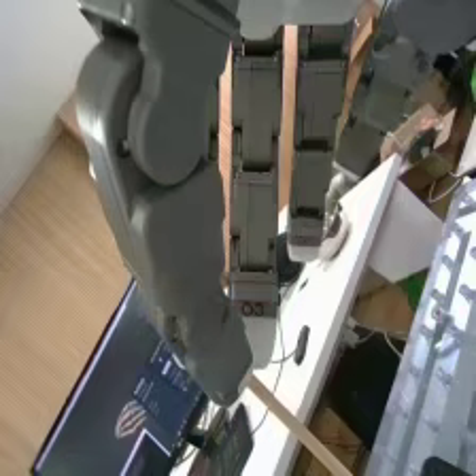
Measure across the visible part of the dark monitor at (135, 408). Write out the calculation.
Physical size ~ 33.3 cm
Edges: (78, 377), (186, 436)
Size in pixels = sqrt((186 - 78)**2 + (436 - 377)**2) = 123 px
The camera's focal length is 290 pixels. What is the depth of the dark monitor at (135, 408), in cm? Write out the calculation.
Distance from the camera = focal length * physical size / size in pixels = 290 * 33.3 / 123 = 78.5 cm
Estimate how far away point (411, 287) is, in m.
1.031
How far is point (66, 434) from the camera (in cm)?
79.4
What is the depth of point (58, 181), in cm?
254.2
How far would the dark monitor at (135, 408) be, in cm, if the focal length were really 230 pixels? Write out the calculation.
Distance from the camera = focal length * physical size / size in pixels = 230 * 33.3 / 123 = 62.3 cm
